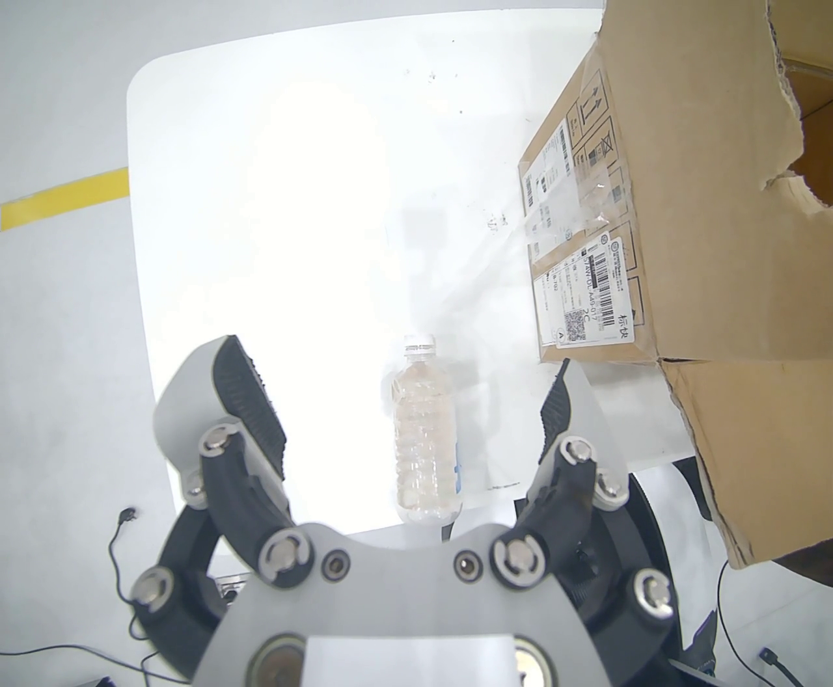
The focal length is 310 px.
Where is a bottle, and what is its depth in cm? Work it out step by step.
Pixel: (429, 497)
Edges: (422, 334), (430, 524)
Size in pixels = sqrt((430 - 422)^2 + (524 - 334)^2) = 190 px
Real size: about 17.2 cm
Distance = focal length * real size / size in pixels = 310 * 17.2 / 190 = 28.1 cm
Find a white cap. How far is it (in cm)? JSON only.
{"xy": [418, 344], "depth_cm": 28.5}
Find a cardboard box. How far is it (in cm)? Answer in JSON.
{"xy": [681, 220], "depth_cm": 15.3}
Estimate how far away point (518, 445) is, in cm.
35.1
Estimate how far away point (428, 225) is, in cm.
35.2
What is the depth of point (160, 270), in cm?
33.5
